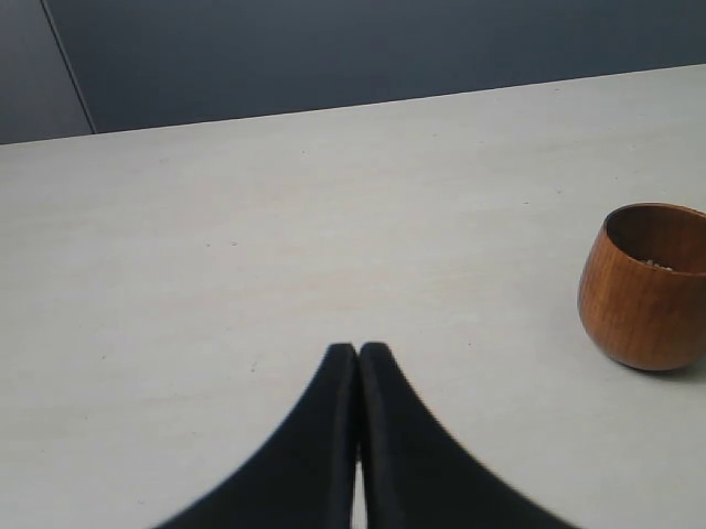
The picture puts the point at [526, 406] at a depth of 30.0 cm.
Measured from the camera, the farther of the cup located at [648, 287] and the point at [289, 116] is the point at [289, 116].
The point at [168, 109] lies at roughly 94.6 cm from the camera.
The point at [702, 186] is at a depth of 47.1 cm.
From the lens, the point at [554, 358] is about 32.6 cm away.
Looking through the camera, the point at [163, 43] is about 88.7 cm away.
